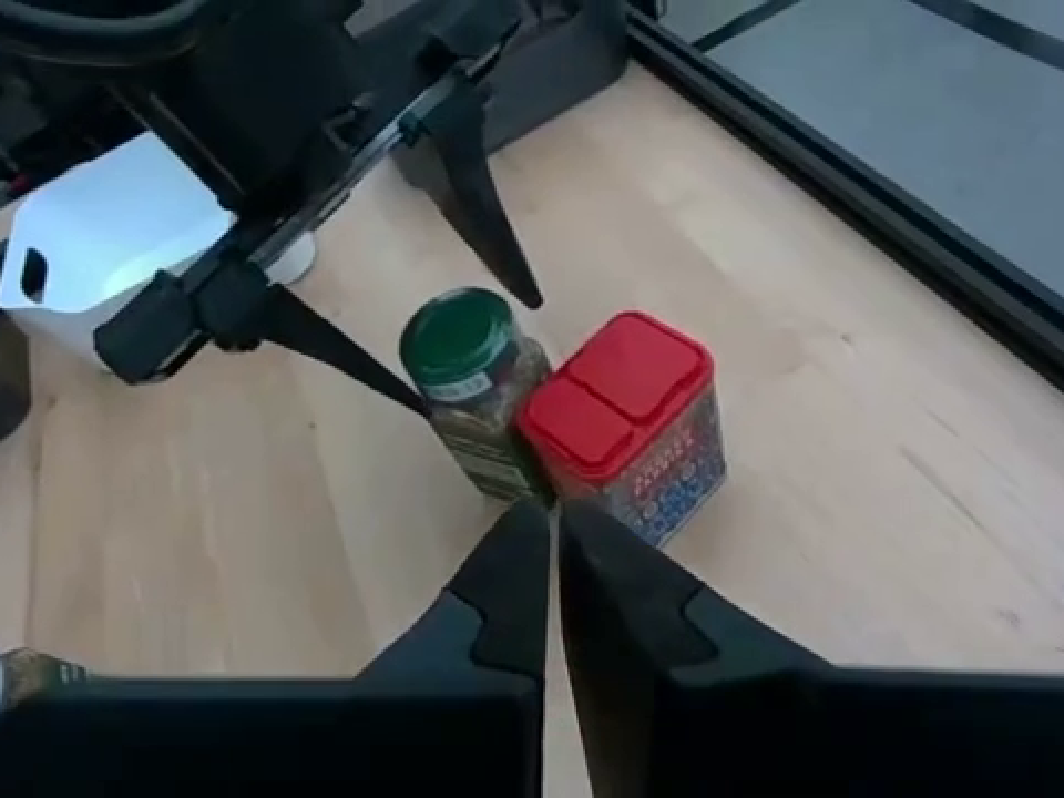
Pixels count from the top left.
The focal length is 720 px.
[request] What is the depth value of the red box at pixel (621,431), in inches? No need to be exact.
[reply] Around 10 in
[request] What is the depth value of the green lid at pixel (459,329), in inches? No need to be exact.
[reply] Around 10 in
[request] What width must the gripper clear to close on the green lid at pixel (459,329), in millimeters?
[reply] Around 43 mm
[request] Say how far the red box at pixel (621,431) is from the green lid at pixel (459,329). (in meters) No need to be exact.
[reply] Around 0.07 m
